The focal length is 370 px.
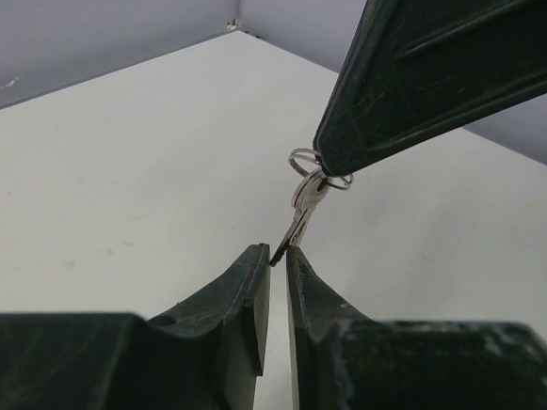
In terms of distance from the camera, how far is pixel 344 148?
10.4 centimetres

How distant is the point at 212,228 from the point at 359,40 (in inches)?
10.78

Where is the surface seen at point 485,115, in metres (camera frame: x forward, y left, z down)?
(0.098, -0.058, -0.025)

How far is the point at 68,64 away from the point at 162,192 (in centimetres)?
29.9

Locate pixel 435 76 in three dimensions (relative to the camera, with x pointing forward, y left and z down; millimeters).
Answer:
(98, -44, -35)

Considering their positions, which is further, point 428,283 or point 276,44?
point 276,44

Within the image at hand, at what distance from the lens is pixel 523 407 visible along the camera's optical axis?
2.8 centimetres

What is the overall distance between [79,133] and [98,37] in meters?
0.21

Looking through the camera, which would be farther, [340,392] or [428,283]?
[428,283]

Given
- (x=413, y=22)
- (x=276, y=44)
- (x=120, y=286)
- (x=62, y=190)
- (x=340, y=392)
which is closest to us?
(x=340, y=392)

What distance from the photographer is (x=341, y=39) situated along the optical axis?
0.68m

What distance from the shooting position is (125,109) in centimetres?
47.5

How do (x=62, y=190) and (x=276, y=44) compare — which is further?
(x=276, y=44)

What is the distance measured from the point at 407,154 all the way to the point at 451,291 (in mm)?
212

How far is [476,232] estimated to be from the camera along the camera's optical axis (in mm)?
395

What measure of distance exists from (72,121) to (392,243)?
0.39 metres

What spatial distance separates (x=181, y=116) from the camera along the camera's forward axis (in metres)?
0.48

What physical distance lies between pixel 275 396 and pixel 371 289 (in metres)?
0.13

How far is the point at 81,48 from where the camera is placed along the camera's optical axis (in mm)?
539

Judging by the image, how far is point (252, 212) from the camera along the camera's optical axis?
1.231 feet

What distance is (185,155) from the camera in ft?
1.39

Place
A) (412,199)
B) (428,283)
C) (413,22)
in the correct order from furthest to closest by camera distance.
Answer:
(412,199) > (428,283) > (413,22)

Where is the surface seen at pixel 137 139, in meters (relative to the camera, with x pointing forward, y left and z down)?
(0.434, 0.157, -0.076)
